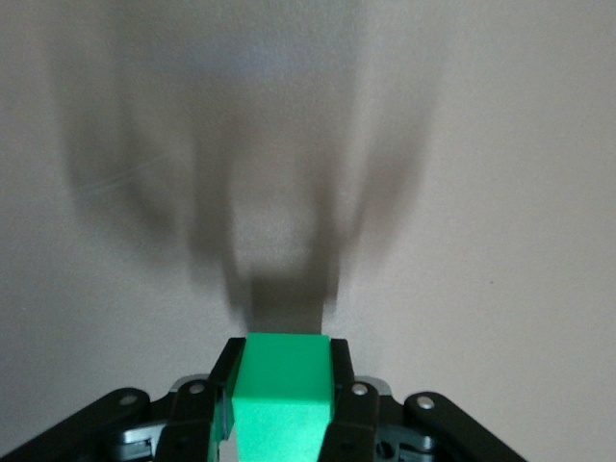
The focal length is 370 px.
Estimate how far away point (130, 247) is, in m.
0.158
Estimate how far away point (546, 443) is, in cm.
21.3
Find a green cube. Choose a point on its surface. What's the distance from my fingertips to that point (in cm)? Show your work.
Where the fingertips would meet: pixel (287, 376), depth ≈ 16.4 cm
Green cube: pixel (283, 395), depth ≈ 12.2 cm
Forward = object depth - fingertip depth = 12.2 - 16.4 = -4.2 cm
Right of the fingertips ≈ 0.1 cm
Down from the fingertips ≈ -1.0 cm
Straight-line distance = sqrt(forward^2 + right^2 + down^2) = sqrt((-4.2)^2 + 0.1^2 + (-1.0)^2) = 4.3 cm
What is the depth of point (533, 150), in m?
0.148
